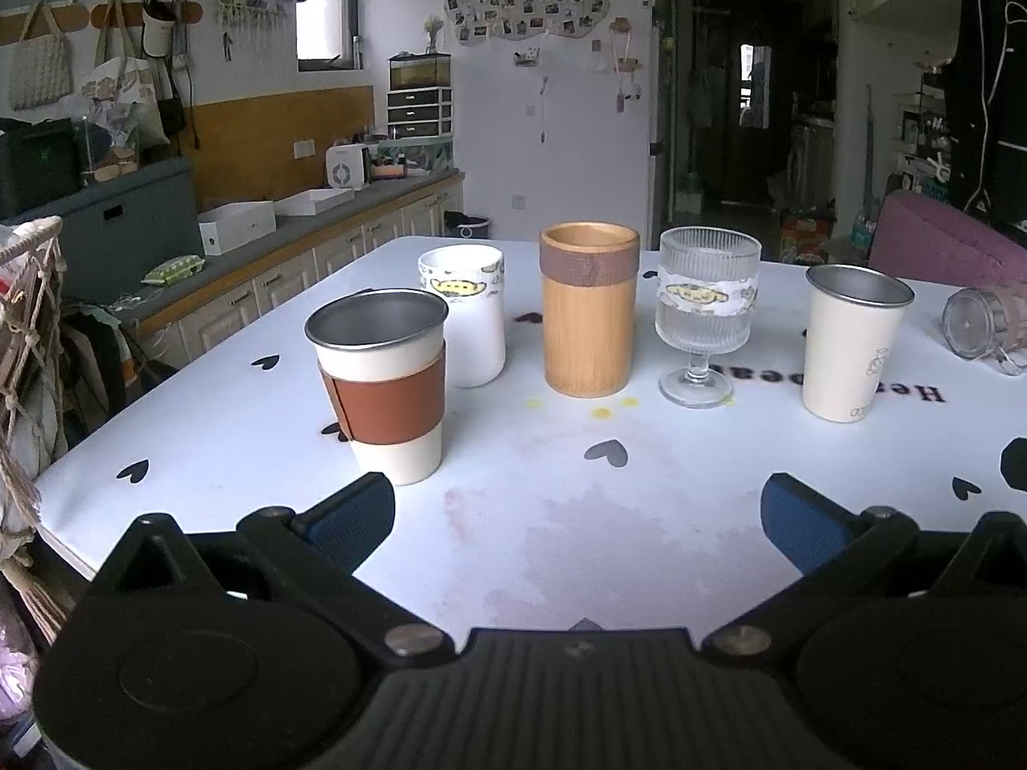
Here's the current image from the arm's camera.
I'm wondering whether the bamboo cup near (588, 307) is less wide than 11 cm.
yes
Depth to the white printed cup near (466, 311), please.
38.4 cm
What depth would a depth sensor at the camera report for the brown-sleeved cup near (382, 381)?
27.3 cm
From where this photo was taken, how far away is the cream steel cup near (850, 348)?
34.6 cm
